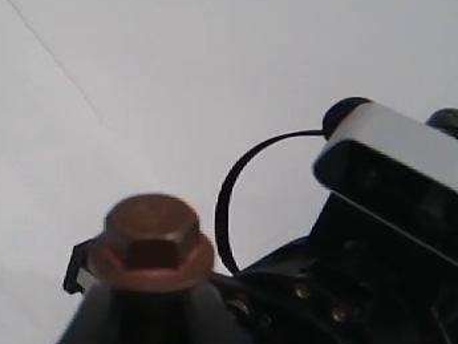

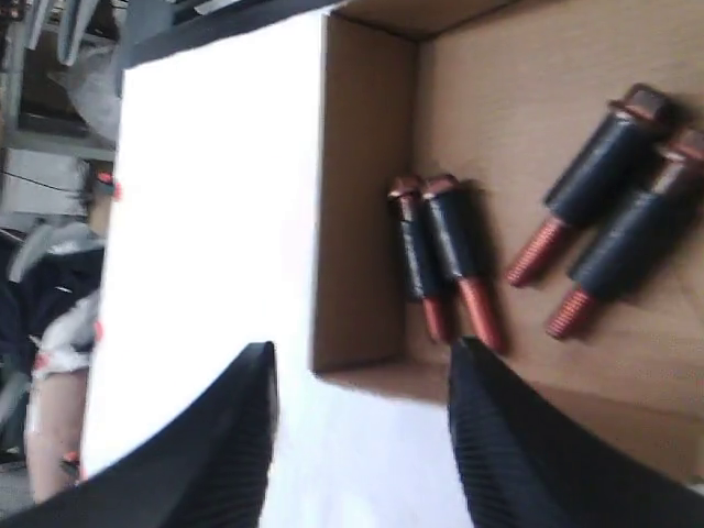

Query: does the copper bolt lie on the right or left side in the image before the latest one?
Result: Left
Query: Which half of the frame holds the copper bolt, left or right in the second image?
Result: Right
